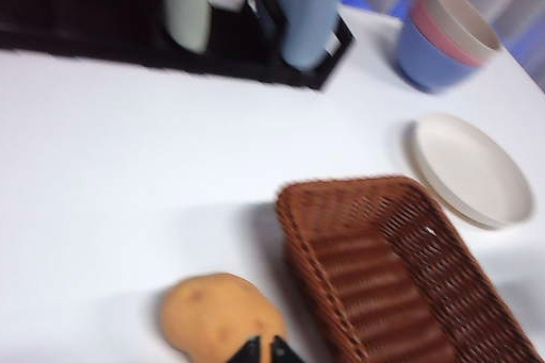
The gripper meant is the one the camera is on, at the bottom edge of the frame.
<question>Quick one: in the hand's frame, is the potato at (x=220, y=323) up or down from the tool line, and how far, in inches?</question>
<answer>The up/down move of the end effector in its own frame that lines it up with the potato at (x=220, y=323) is 3.2 inches down.</answer>
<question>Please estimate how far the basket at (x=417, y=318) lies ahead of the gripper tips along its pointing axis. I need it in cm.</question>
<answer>29.3 centimetres or so.</answer>
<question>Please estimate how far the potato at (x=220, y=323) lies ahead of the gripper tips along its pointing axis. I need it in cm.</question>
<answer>16.7 centimetres or so.</answer>
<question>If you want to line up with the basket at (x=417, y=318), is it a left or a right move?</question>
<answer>Should be right.</answer>
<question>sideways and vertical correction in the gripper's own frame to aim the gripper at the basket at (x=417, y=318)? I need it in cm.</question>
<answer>It's 14.4 centimetres to the right and 14.5 centimetres down in the gripper's frame.</answer>
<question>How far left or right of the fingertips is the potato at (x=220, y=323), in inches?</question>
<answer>About 1.2 inches to the left.</answer>
